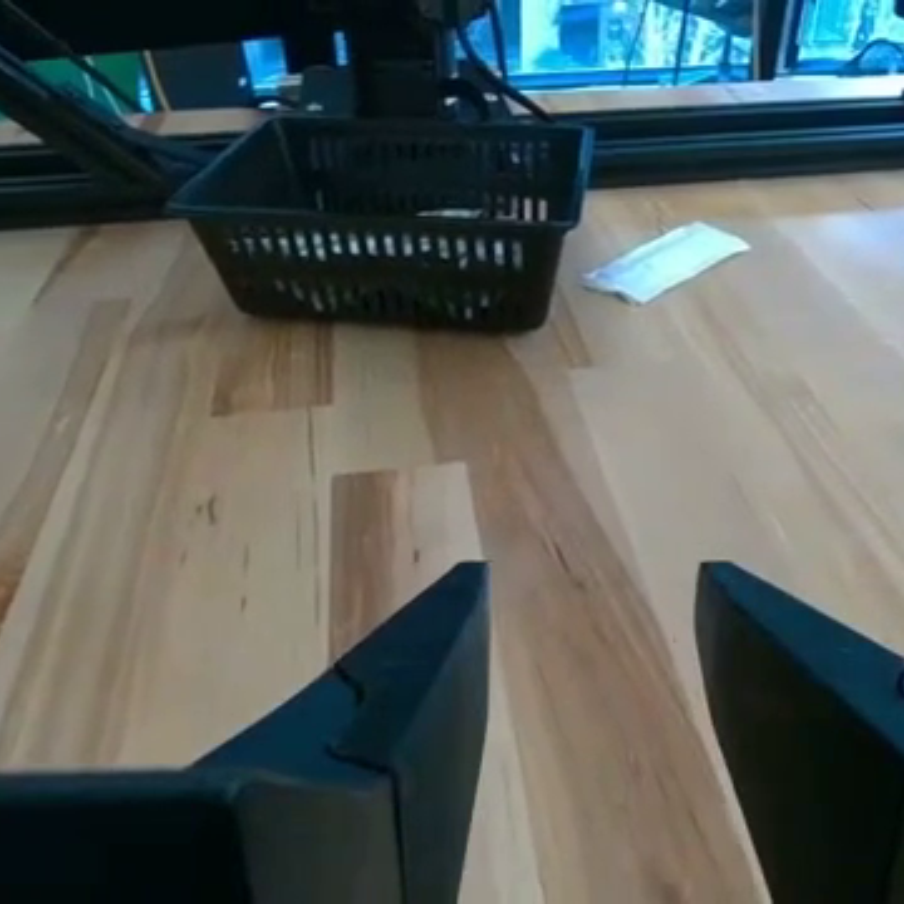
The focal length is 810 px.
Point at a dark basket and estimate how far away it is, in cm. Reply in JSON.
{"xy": [398, 222], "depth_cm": 30.3}
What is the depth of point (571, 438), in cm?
28.3
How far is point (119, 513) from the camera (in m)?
0.25
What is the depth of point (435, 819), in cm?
7.2
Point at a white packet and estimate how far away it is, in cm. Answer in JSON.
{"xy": [681, 252], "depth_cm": 39.2}
